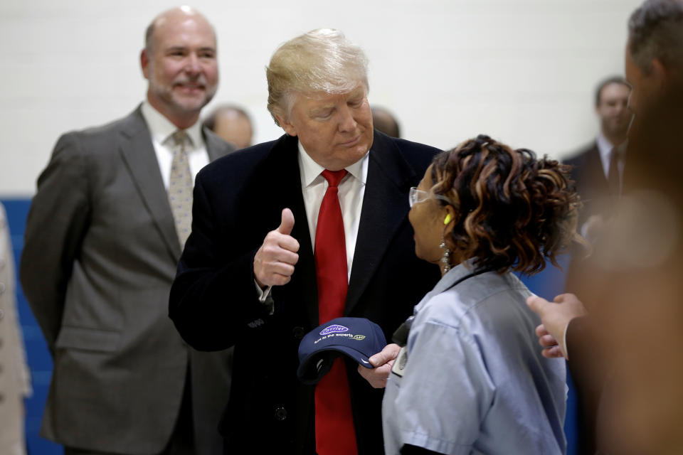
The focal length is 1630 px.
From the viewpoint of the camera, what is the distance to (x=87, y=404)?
4.89m

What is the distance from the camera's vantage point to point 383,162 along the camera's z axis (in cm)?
362

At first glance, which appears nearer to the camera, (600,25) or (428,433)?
(428,433)

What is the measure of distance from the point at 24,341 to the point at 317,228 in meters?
4.95

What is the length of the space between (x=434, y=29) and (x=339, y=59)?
510 centimetres

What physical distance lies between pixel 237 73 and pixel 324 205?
16.7 ft

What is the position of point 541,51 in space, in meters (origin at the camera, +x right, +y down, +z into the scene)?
(1.02, -0.90, 8.31)

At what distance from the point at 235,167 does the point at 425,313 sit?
1121mm

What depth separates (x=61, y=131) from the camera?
8.62 metres

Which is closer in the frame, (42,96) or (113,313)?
(113,313)

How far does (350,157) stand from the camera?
136 inches

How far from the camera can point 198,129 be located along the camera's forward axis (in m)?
5.32

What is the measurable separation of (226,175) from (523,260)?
1119mm

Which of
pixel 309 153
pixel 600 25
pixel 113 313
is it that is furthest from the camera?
pixel 600 25

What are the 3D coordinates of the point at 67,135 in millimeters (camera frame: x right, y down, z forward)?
(-857, -289, 5098)

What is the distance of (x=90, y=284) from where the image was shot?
4.99 metres

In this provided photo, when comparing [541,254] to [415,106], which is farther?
[415,106]

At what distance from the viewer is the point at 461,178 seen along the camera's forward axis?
9.10ft

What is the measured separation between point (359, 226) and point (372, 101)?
5.01m

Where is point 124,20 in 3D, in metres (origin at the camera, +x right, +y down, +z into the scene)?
(-1.13, -1.07, 8.45)

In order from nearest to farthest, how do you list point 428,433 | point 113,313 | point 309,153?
point 428,433 → point 309,153 → point 113,313

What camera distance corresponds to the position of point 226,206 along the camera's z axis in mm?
3619

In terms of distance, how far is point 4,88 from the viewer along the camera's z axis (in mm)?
8547
